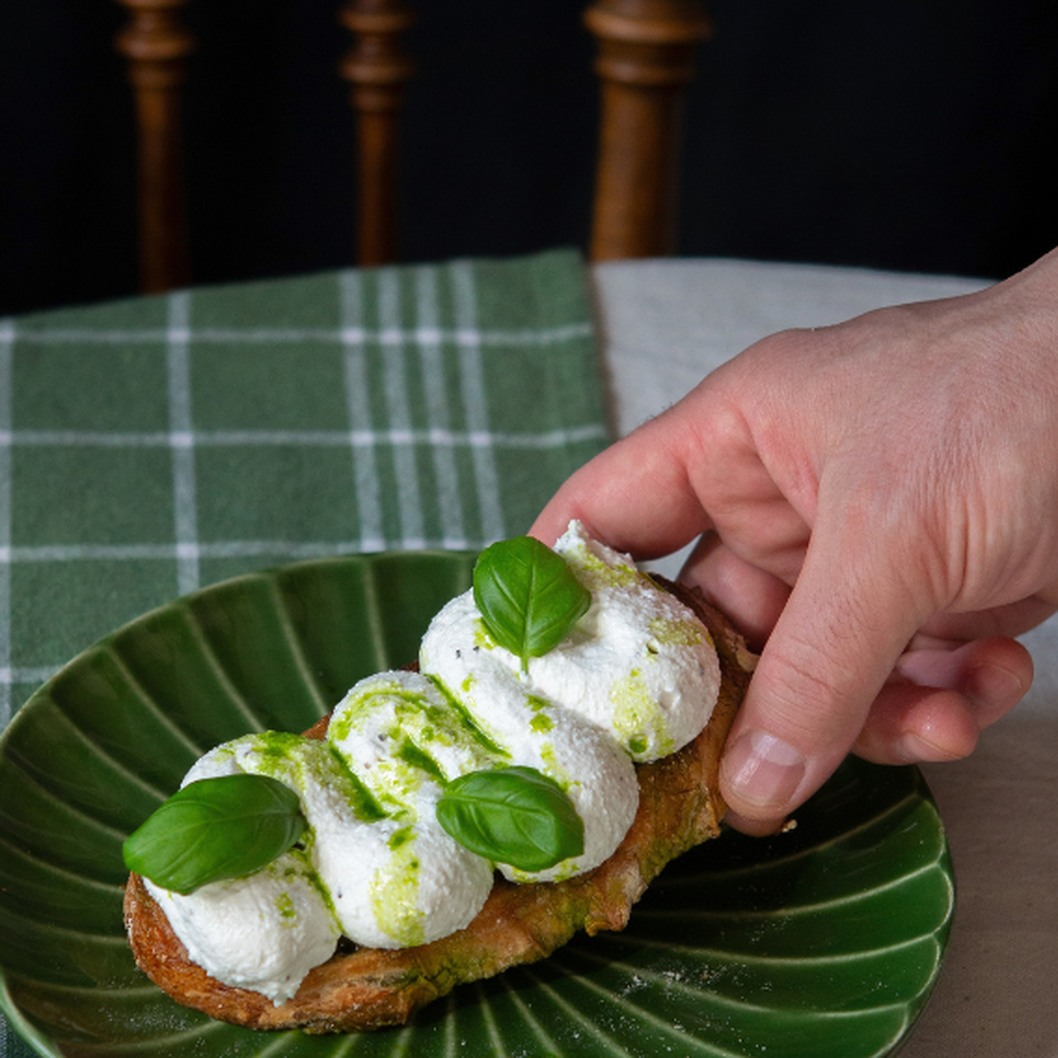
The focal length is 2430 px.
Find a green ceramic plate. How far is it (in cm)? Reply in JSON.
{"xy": [492, 1053], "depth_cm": 51.2}
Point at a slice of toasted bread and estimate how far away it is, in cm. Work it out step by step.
Pixel: (505, 908)
Edges: (209, 1014), (718, 785)
Size in pixels = sqrt((718 - 209)**2 + (1014 - 785)**2) = 558 px
Real size ~ 12.1 cm
Depth = focal length * real size / size in pixels = 2430 * 12.1 / 558 = 52.7 cm
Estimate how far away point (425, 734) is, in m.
0.526
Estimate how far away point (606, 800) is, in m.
0.523
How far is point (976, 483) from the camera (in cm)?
52.8
